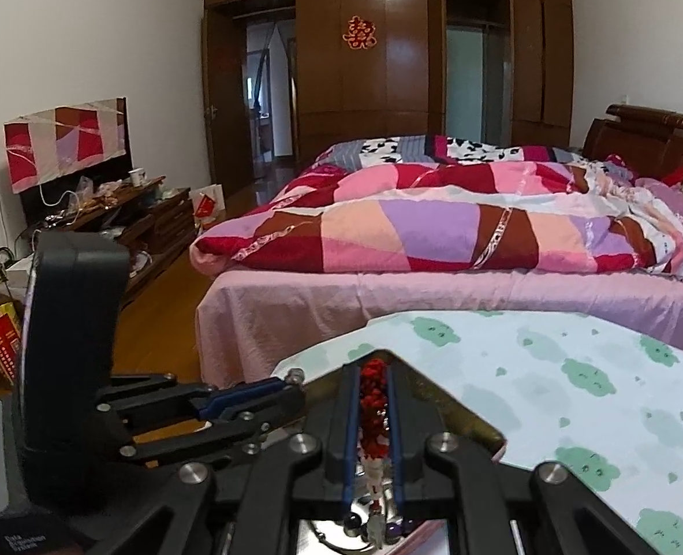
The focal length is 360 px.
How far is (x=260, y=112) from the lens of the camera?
4086 mm

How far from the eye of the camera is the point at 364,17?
2.527 metres

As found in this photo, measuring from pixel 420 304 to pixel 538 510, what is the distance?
0.771 m

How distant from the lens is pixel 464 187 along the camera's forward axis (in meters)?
1.046

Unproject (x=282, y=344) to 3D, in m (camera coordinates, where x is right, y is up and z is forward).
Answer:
(-0.153, -0.170, 0.887)

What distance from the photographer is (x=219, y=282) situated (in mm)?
889

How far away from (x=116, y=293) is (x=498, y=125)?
11.710ft

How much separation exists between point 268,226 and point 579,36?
3.407 m

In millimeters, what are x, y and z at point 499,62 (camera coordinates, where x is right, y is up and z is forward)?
(1500, 2139, 2757)

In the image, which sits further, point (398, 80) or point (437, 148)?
point (398, 80)

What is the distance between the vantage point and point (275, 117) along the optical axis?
4.273 meters

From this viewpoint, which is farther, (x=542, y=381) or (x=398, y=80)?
(x=398, y=80)

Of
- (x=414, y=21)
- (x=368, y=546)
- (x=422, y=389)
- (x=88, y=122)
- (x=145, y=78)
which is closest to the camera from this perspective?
(x=368, y=546)

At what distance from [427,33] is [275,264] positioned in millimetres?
2874

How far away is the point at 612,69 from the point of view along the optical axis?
1.821 metres

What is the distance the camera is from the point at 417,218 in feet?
2.833

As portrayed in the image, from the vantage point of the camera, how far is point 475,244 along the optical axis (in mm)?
826

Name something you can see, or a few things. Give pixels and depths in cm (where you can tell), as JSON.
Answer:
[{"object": "wooden wardrobe", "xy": [391, 63], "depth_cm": 272.9}, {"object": "low cabinet", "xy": [148, 220], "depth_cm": 182.0}, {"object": "bed", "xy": [466, 301]}]
